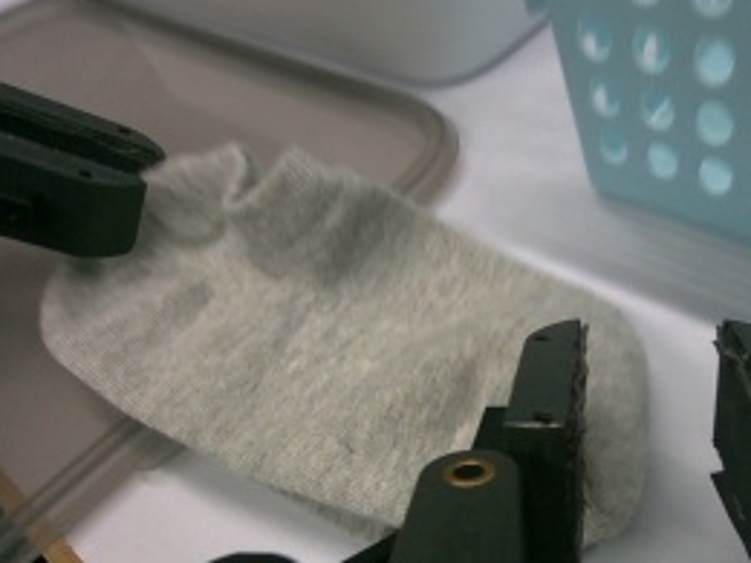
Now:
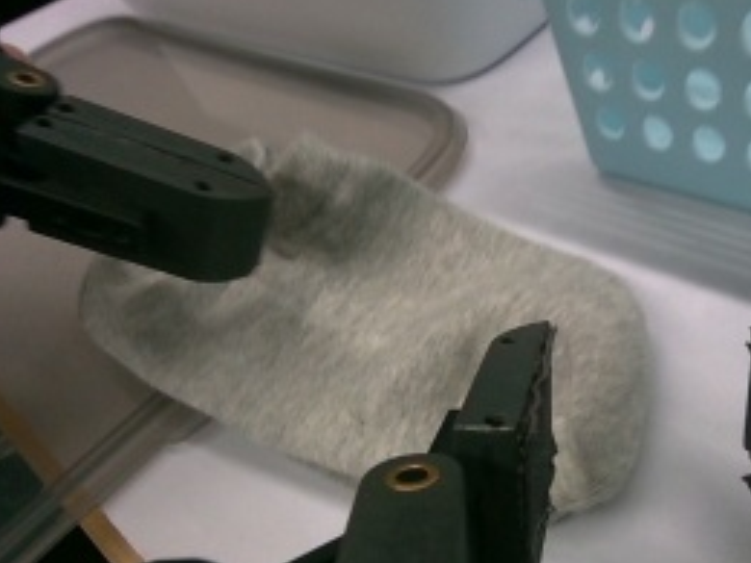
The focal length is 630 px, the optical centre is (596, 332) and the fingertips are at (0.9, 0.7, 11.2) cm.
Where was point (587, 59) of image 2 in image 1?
[593, 82]
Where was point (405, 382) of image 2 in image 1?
[399, 409]
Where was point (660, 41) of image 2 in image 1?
[673, 73]
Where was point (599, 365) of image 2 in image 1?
[612, 390]
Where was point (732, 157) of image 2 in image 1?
[738, 191]
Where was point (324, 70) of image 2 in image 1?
[306, 62]
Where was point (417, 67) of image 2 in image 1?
[407, 66]
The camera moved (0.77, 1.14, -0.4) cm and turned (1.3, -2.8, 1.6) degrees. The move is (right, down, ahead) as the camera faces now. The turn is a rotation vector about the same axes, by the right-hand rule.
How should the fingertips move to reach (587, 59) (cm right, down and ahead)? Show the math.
In image 1: (593, 82)
Lens distortion: small
Without the rotation = (593, 82) rotated by (-1.3, 2.8, -1.6) degrees = (617, 98)
Disparity in y = 98 − 59 = 39 px
Pixels from centre = 98 − 332 = -234 px
Depth = (focal length × move down − pixels from centre × move ahead) ÷ disparity = (630 × 1.14 − (-234) × (-0.4)) ÷ 39 = (718.2 − 93.6) ÷ 39 = 624.6 ÷ 39 = 16.0 cm
Right of the camera = (x − centre x) × depth ÷ focal length = (587 − 596) × 16.0 ÷ 630 = -0.2 cm
Down from the camera = (y − centre y) × depth ÷ focal length = (59 − 332) × 16.0 ÷ 630 = -6.9 cm
Offset = (right, down, depth) − fingertips = (-0.2, -6.9, 16.0) − (0.9, 0.7, 11.2) = (-1.1, -7.6, 4.8) cm
Is that point where the fingertips would close? no
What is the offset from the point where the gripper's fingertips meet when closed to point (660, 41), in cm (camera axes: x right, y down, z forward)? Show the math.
In image 1: (673, 73)
Lens distortion: small
Without the rotation = (673, 73) rotated by (-1.3, 2.8, -1.6) degrees = (697, 85)
Disparity in y = 85 − 41 = 44 px
Pixels from centre = 85 − 332 = -247 px
Depth = (focal length × move down − pixels from centre × move ahead) ÷ disparity = (630 × 1.14 − (-247) × (-0.4)) ÷ 44 = (718.2 − 98.8) ÷ 44 = 619.4 ÷ 44 = 14.1 cm
Right of the camera = (x − centre x) × depth ÷ focal length = (660 − 596) × 14.1 ÷ 630 = 1.4 cm
Down from the camera = (y − centre y) × depth ÷ focal length = (41 − 332) × 14.1 ÷ 630 = -6.5 cm
Offset = (right, down, depth) − fingertips = (1.4, -6.5, 14.1) − (0.9, 0.7, 11.2) = (0.5, -7.2, 2.9) cm
Is that point where the fingertips would close? no
